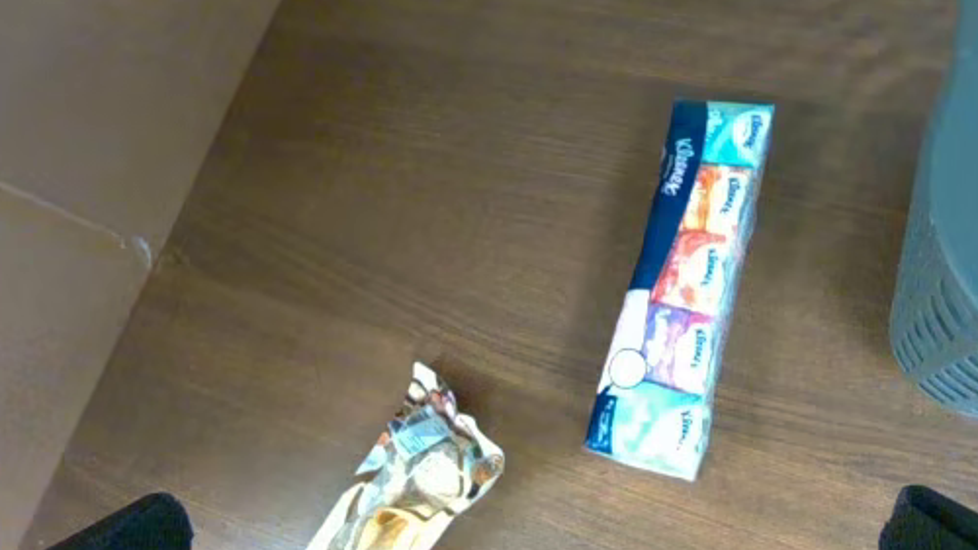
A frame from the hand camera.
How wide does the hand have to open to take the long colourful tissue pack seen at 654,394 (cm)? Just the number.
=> 6.7
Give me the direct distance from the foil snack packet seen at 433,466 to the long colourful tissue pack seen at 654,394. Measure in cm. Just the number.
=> 16.2
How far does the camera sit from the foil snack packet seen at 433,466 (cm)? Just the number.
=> 44.3
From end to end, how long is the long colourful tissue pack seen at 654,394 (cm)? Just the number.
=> 26.5
